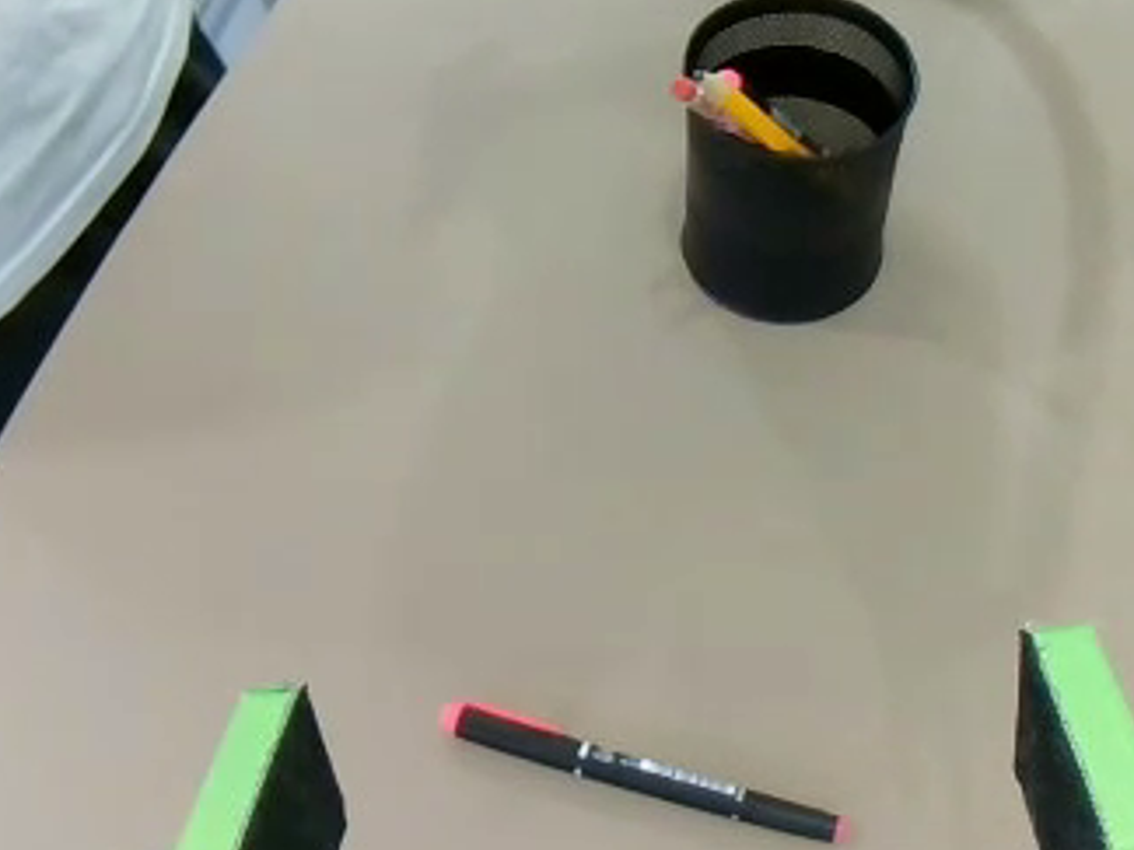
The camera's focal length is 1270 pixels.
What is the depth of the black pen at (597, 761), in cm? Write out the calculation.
True size ≈ 13.4 cm
Endpoints: (447, 715), (838, 837)
Apparent size = sqrt((838 - 447)^2 + (837 - 715)^2) = 410 px
Depth = focal length * true size / apparent size = 1270 * 13.4 / 410 = 41.5 cm
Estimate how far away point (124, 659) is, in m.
0.427
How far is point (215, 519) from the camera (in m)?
0.456
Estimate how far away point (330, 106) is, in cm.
56.6
